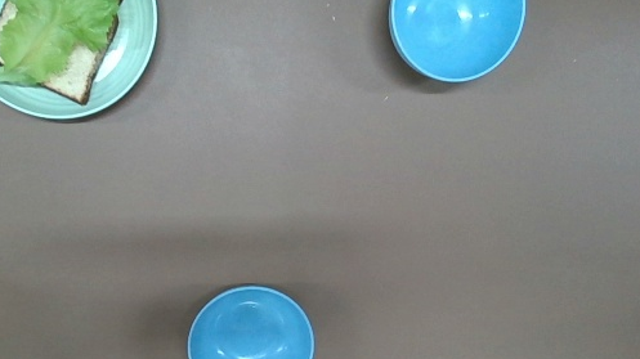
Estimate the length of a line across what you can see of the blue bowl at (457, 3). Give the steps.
True size: about 13.2 cm
Edge pixels: (390, 8), (524, 8)
Size in pixels = 524 - 390 = 134 px
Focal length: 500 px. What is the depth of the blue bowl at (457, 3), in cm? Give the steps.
Distance = focal length * true size / size in pixels = 500 * 13.2 / 134 = 49.3 cm
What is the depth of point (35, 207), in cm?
54.5
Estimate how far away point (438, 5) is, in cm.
52.3
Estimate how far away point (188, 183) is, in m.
0.550
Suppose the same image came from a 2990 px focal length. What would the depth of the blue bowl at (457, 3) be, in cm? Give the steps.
Distance = focal length * true size / size in pixels = 2990 * 13.2 / 134 = 294.5 cm
